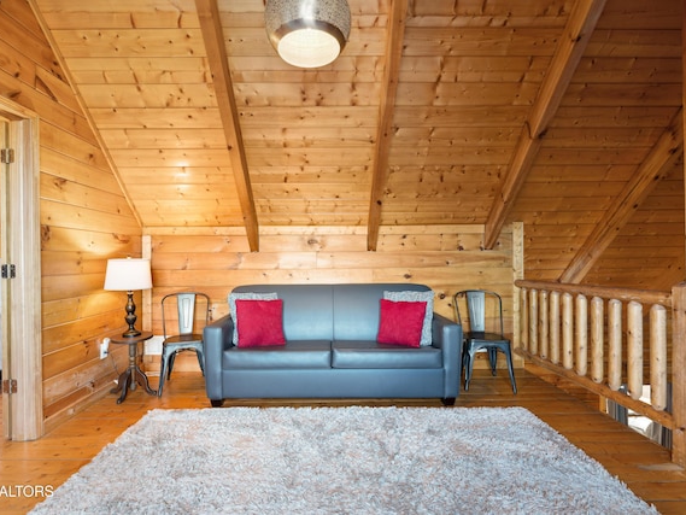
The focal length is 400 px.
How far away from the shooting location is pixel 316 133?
3108 millimetres

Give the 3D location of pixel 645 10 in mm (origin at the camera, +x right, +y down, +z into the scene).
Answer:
(1870, -1530, 2532)

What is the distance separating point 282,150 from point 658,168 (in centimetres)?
307

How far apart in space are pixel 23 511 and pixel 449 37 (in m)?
3.38

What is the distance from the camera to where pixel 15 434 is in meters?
2.36

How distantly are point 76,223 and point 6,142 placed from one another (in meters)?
0.67

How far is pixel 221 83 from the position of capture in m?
2.59

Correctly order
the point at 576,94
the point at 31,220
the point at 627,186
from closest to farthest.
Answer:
the point at 31,220, the point at 576,94, the point at 627,186

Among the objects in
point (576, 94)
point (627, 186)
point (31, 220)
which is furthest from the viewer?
point (627, 186)

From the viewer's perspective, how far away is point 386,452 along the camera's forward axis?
2157 millimetres

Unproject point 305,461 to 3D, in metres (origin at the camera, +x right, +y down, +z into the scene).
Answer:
(-0.20, 1.06, 2.06)

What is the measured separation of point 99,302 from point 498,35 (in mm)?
3481

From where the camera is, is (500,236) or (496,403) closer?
(496,403)

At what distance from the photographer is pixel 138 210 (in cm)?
375

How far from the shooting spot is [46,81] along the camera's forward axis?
253 cm

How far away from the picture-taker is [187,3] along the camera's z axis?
2394mm

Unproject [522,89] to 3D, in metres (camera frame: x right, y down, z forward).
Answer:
(1.26, -1.18, 2.86)

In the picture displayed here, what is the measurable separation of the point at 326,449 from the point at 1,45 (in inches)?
113

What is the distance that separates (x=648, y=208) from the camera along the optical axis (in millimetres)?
3778

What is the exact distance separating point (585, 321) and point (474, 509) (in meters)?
1.91

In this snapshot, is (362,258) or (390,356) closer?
(390,356)

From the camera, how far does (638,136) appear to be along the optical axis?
128 inches

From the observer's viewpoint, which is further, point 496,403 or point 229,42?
point 496,403
